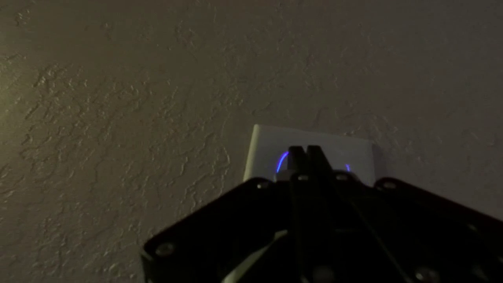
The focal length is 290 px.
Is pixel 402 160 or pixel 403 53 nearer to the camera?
pixel 402 160

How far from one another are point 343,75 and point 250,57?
77mm

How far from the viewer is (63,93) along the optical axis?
215mm

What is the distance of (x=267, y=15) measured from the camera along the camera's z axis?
0.28 metres

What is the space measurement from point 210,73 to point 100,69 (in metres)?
0.09

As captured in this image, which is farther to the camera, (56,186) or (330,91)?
(330,91)

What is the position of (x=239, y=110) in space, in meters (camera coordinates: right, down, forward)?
(-0.010, -0.023, 0.210)

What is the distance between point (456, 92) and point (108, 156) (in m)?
0.26

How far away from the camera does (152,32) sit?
258 mm

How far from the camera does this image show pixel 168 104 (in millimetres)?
211

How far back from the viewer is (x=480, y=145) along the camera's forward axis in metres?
0.20

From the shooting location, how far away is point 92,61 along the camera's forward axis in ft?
0.77

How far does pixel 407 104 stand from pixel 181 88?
0.17 meters

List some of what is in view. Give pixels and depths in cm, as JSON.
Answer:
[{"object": "plate", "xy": [338, 147], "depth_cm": 19.3}]

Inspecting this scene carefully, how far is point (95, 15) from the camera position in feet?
0.89

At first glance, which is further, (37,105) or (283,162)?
(37,105)

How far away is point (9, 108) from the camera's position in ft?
0.68

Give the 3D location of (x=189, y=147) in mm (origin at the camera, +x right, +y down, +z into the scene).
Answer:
(-42, 3, 191)
